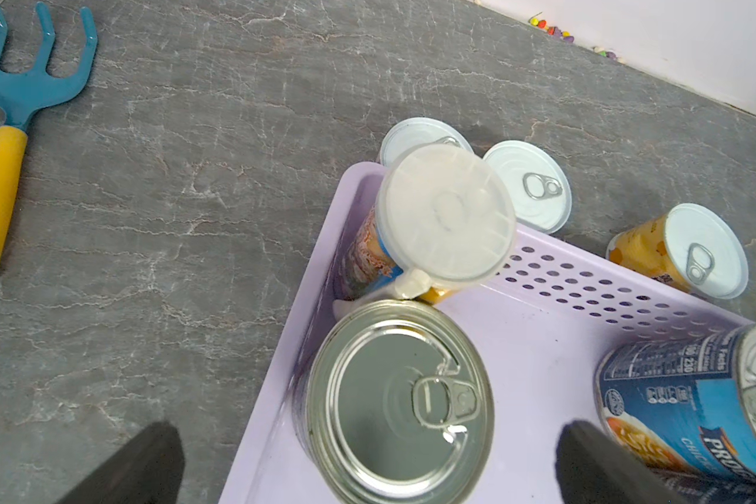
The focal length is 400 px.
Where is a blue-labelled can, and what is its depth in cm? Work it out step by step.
Location: (397, 407)
Opposite edges: (316, 465), (481, 359)
Span in pixels = √((481 - 316)² + (465 - 359)²) = 196 px
Real span ≈ 7.8 cm
Distance from the camera = focal length × real span / span in pixels = 400 × 7.8 / 196 = 15.9 cm
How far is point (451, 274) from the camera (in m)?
0.167
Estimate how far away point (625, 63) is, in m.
0.504
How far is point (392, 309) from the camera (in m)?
0.171
